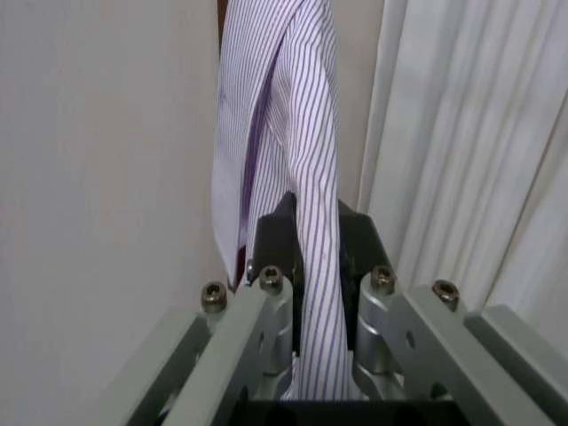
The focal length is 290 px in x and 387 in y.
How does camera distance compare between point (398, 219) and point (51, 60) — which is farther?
point (398, 219)

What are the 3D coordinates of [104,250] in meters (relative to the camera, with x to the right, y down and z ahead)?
(-0.293, 0.044, 0.471)

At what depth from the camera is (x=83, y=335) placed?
500 millimetres

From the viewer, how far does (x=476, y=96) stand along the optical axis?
49.4 centimetres

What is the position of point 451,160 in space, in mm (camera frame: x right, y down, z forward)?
(318, -78, 538)

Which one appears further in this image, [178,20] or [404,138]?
[404,138]

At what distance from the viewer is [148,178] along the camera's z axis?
1.558ft

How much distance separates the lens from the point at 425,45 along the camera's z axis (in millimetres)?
533

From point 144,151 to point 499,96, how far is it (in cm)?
58.4

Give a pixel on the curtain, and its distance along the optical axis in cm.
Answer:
(461, 134), 51.9 cm

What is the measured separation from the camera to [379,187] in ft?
2.193

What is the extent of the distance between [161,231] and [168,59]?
219 millimetres

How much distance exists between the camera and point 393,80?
588 mm

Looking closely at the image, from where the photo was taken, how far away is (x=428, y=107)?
551mm

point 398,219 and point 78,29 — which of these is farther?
point 398,219

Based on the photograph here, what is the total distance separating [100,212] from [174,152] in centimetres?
13.4

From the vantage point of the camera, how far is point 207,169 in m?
0.527

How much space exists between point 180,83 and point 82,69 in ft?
0.426

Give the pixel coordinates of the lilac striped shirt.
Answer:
(297, 134)
